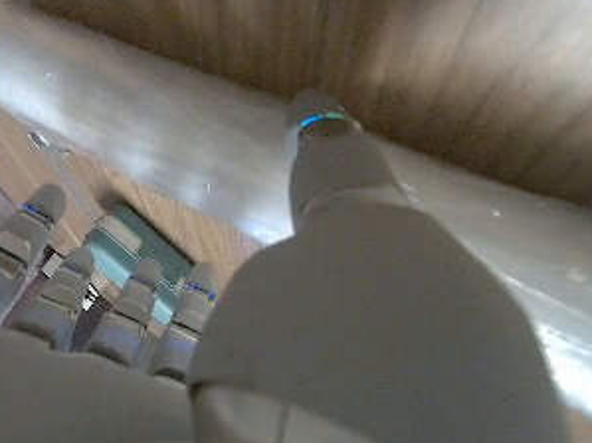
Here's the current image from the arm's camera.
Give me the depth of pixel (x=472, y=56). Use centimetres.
Approx. 12.8 centimetres.

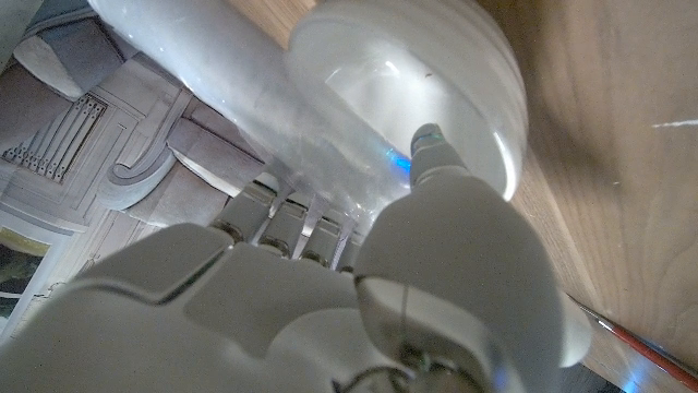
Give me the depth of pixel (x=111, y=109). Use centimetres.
Approx. 52.7 centimetres.

